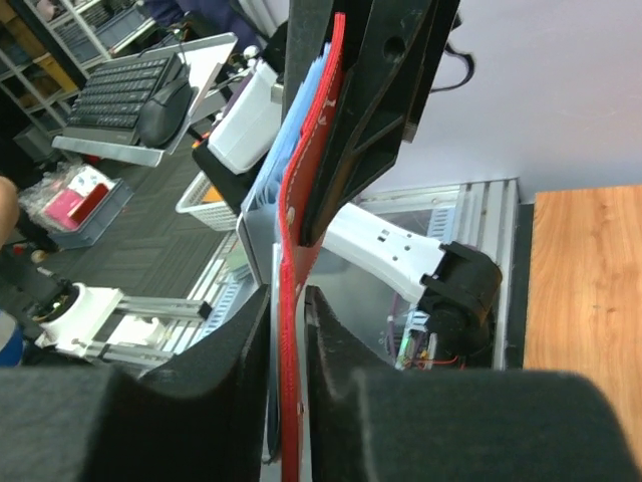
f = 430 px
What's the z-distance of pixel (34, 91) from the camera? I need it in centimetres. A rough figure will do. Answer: Roughly 392 cm.
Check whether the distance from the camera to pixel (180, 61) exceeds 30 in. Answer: Nope.
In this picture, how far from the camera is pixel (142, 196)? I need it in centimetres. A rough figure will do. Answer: Roughly 350 cm.
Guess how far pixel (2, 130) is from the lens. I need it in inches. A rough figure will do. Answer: Roughly 145 in.
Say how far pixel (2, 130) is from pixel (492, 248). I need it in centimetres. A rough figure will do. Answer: Roughly 443 cm.
